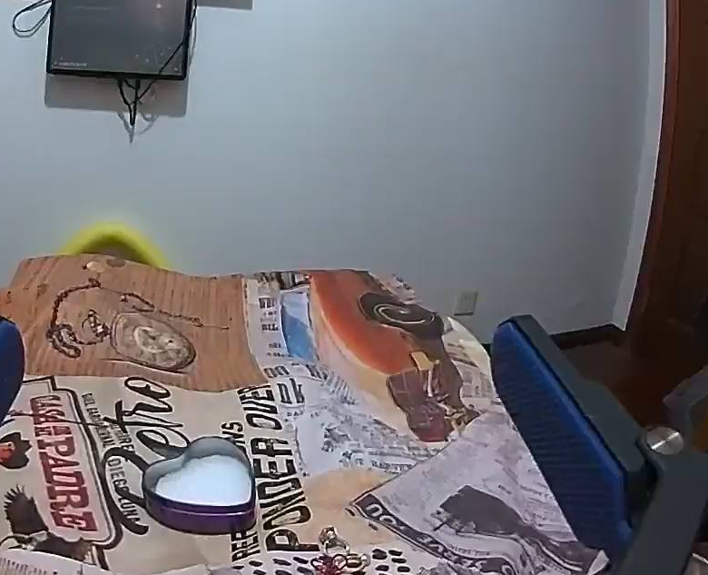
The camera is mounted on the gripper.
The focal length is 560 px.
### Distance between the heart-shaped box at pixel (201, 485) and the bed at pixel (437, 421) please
31 centimeters.

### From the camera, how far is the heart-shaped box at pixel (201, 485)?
47 centimeters.

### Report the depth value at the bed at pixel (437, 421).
68 centimeters.

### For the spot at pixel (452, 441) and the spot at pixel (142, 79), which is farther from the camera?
The spot at pixel (142, 79).

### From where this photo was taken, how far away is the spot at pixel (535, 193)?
201 centimeters.

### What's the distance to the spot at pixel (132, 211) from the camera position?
154 centimeters.

